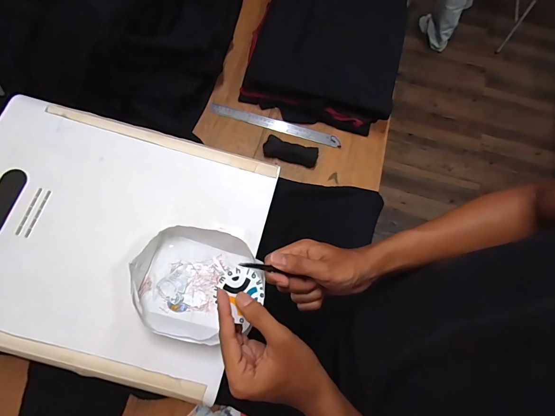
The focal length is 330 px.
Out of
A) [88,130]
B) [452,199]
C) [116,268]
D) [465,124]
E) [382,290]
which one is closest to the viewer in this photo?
[382,290]

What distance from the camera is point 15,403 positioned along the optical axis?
61.3 cm

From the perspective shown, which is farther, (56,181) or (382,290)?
(56,181)

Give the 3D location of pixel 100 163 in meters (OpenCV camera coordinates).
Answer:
(-0.306, -0.078, 0.572)

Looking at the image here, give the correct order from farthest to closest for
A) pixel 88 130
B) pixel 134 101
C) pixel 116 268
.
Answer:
1. pixel 134 101
2. pixel 88 130
3. pixel 116 268

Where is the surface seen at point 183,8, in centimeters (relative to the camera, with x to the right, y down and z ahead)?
(-20.2, -42.8, 70.8)

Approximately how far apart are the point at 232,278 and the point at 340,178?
1.634 ft

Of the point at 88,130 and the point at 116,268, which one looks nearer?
the point at 116,268

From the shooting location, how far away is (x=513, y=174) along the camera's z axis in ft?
5.67

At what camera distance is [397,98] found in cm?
176.3

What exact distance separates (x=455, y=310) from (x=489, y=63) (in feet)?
7.04

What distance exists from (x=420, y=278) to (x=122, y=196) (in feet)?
1.55

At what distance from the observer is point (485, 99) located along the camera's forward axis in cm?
184.6

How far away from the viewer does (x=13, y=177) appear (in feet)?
1.82

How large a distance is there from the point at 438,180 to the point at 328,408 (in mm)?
1598

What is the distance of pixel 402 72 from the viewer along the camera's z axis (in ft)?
5.97

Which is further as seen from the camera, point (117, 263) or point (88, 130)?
point (88, 130)

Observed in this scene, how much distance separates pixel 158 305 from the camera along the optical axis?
0.51 metres

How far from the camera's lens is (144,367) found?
48.6cm

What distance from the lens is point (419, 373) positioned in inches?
12.90

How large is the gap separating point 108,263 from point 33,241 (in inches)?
4.83

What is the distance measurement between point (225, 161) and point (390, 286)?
0.34 m

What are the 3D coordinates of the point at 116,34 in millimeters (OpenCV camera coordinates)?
(-287, -310, 590)
